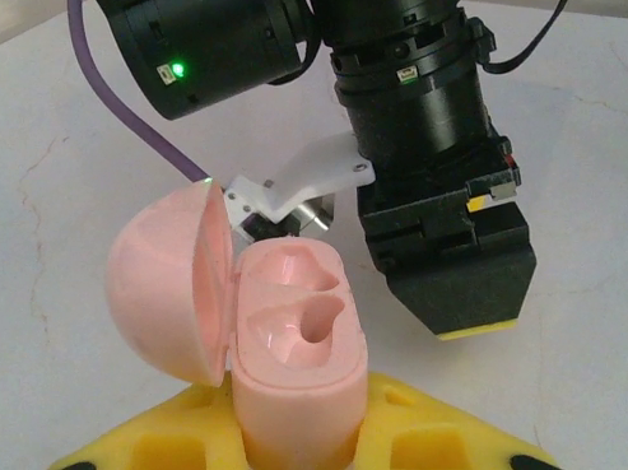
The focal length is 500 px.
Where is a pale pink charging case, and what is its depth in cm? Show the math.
Location: (278, 310)
Edge pixels: (143, 210), (360, 424)
Size in pixels = √((360 - 143)² + (424 - 210)²) = 305 px
Actual size ≈ 4.5 cm
Depth = focal length · actual size / size in pixels = 500 · 4.5 / 305 = 7.4 cm
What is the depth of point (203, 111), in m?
0.447
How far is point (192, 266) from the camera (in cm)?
6.7
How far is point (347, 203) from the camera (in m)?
0.348
